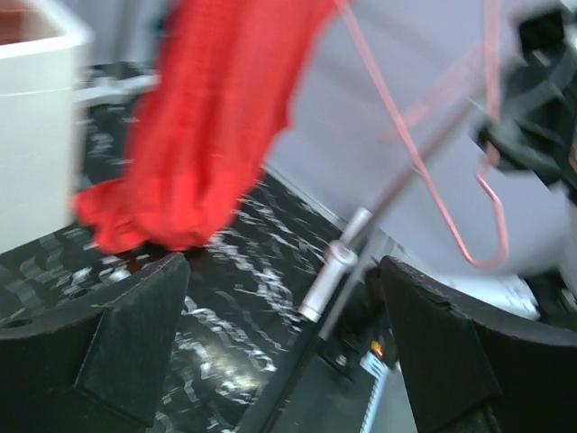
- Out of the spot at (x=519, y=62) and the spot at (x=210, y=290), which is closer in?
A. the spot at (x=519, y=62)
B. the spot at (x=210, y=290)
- A
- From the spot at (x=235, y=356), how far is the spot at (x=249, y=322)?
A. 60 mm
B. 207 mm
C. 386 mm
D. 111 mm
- A
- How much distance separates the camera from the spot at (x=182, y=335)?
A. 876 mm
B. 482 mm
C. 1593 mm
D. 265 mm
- B
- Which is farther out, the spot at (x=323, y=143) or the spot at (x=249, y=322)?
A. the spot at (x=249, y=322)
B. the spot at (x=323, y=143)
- B
